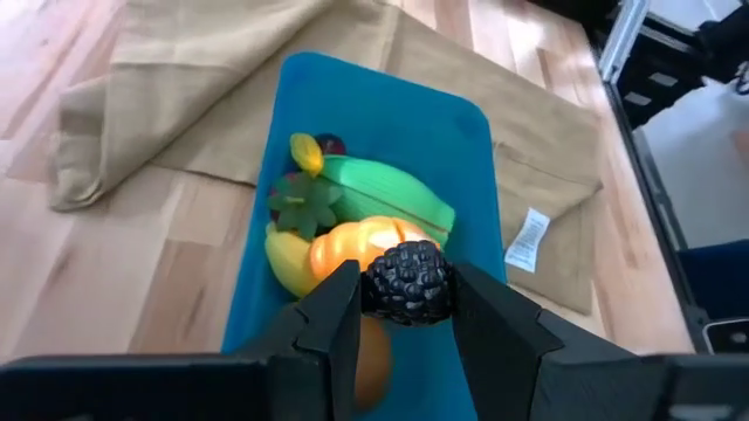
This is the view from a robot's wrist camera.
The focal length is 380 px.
(1) So, the blue container at (406, 126) or the tan cloth at (176, 111), which would you say is farther from the gripper's fingertips?
Solution: tan cloth
(2) which way does the dark bumpy berry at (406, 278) need to move to get to the tan cloth at (176, 111)? left or right?
Solution: left
(3) To get the dark bumpy berry over to the blue container at (406, 126), would it have to move closer to the camera or farther from the camera?
Solution: farther
(4) Is the blue container at (406, 126) down or up from the dark bumpy berry, going by the image?
Solution: up
